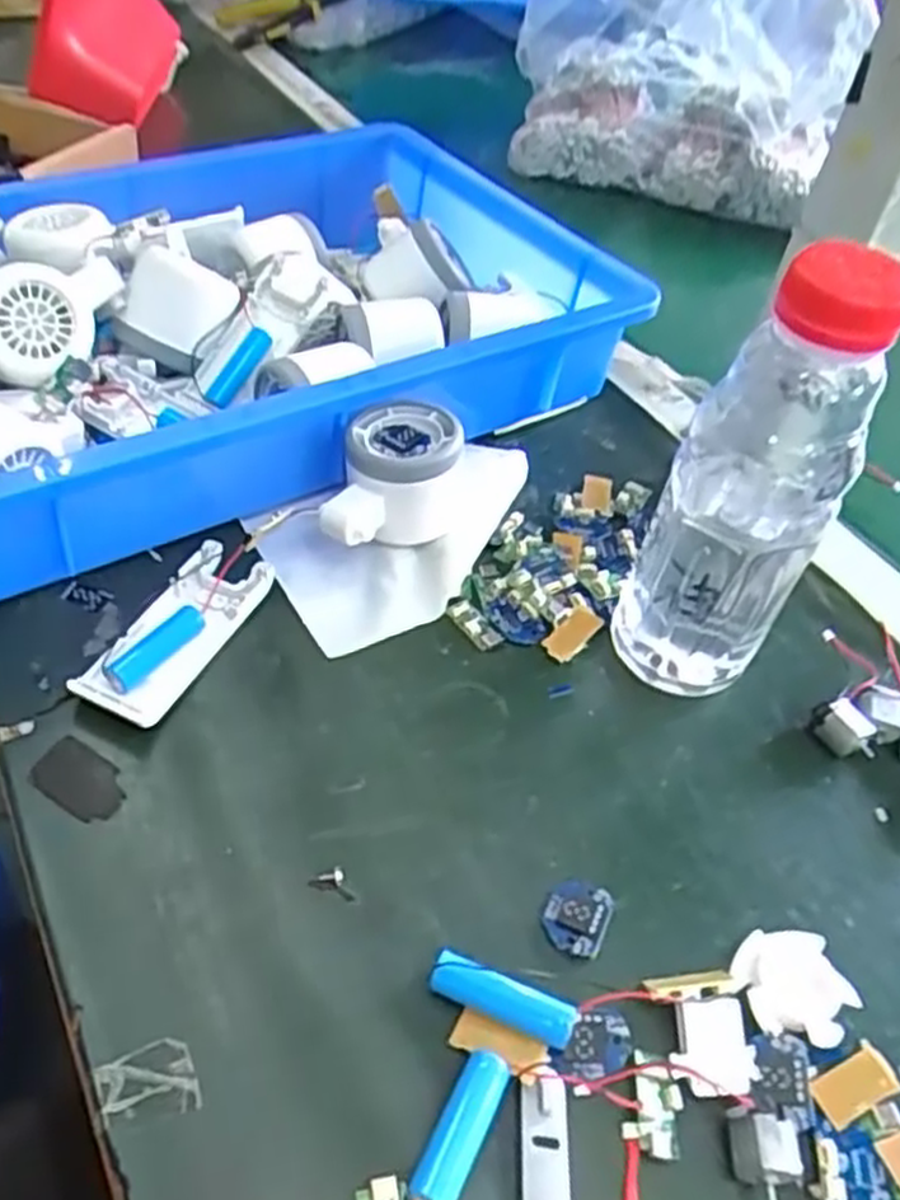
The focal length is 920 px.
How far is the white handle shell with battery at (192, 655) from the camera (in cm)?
41.9
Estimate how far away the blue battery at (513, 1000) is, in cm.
31.7
